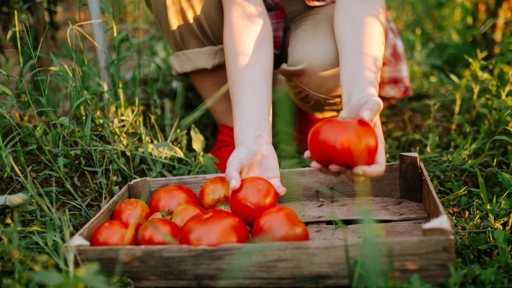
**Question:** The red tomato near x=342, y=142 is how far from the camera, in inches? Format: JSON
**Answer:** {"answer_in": 35.9}

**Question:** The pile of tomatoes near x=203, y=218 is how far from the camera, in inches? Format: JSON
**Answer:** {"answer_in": 36.5}

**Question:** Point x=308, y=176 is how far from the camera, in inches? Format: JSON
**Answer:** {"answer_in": 45.1}

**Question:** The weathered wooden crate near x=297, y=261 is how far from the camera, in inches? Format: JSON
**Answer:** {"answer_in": 33.7}

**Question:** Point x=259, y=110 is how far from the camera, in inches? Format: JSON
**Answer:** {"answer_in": 42.4}

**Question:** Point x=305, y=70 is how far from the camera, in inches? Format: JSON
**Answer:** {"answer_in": 48.0}

